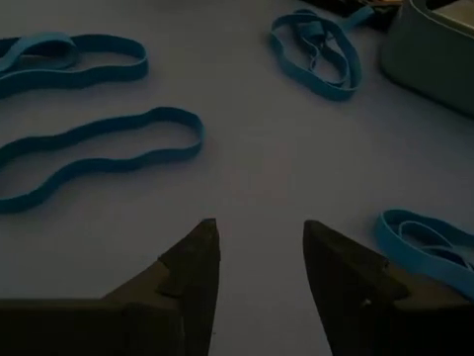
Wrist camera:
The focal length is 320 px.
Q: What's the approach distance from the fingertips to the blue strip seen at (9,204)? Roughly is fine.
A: 7 cm
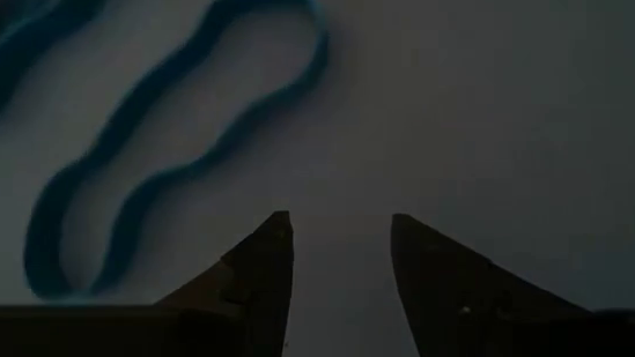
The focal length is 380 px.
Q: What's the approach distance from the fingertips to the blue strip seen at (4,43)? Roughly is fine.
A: 7 cm
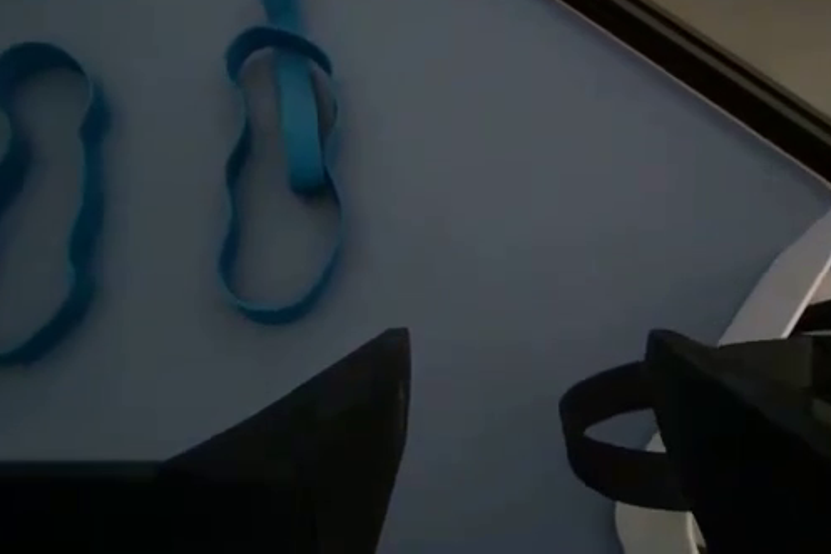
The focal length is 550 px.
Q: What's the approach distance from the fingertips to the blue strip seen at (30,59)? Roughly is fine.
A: 18 cm
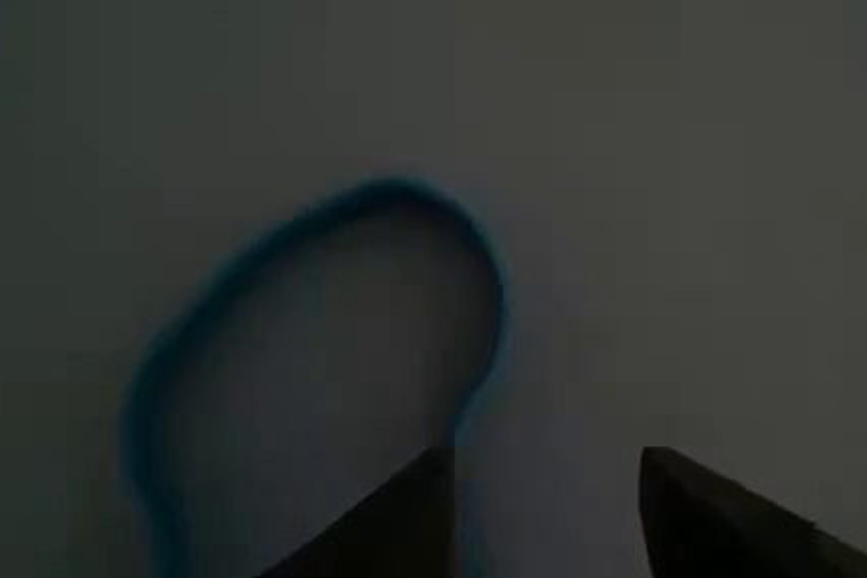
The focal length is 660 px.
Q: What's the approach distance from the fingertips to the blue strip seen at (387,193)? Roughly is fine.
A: 4 cm
